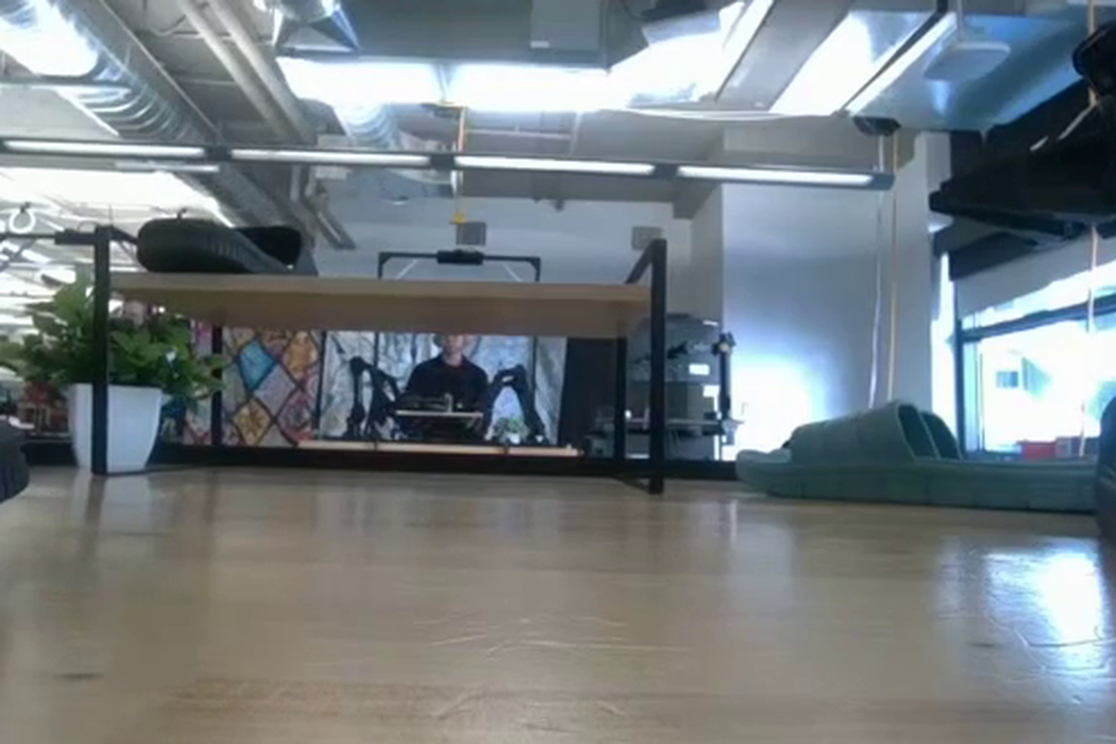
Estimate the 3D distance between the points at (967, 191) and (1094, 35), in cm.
10.9
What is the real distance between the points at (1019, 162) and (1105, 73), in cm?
8.4
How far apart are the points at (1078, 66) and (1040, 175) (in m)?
0.094
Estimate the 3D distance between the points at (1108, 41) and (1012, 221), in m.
0.099
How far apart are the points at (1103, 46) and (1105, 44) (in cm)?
0.3
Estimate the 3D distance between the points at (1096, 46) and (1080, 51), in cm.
1.6
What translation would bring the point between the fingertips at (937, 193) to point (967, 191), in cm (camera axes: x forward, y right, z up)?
-2.0, 0.4, -0.3
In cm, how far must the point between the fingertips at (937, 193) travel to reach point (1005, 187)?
3.5
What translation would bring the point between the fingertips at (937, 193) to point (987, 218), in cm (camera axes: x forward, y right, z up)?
0.6, 3.2, -1.3
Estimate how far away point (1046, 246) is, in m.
0.458
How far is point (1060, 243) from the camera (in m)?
0.452
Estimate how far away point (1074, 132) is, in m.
0.373
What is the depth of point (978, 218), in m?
0.427
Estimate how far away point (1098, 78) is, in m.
0.413
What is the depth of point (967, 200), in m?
0.399
